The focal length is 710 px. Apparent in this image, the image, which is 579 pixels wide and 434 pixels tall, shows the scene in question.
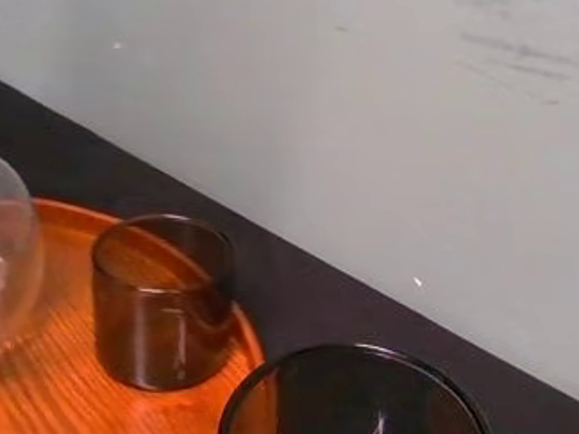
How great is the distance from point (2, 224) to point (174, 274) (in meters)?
0.084

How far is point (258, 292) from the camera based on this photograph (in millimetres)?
423

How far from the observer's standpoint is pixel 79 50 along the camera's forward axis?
59.7 cm

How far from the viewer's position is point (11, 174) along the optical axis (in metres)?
0.356

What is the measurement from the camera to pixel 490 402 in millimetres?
354

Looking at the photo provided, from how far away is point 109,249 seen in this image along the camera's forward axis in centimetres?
34.0

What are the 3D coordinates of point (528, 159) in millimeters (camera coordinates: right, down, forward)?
(123, -29, 358)

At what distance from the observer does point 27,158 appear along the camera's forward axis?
54.8cm

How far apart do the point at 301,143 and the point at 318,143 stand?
0.049ft

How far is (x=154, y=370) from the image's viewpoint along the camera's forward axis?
0.326 metres

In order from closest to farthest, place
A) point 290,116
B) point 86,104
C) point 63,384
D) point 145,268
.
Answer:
point 63,384
point 145,268
point 290,116
point 86,104

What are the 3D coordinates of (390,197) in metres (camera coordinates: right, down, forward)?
(0.061, -0.012, 0.423)

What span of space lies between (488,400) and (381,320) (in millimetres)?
80

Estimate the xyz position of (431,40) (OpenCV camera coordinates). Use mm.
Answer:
(76, -94, 376)

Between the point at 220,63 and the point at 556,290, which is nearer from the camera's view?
the point at 556,290

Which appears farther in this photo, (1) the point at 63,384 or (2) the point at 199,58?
(2) the point at 199,58

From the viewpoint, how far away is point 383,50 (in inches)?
15.70

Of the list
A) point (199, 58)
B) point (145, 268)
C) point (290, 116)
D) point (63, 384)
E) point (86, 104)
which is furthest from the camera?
point (86, 104)

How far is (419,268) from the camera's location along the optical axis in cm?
42.3

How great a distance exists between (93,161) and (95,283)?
0.252 metres

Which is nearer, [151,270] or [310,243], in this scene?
[151,270]

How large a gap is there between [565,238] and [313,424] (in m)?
0.215

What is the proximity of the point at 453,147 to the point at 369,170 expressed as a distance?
6.1 cm
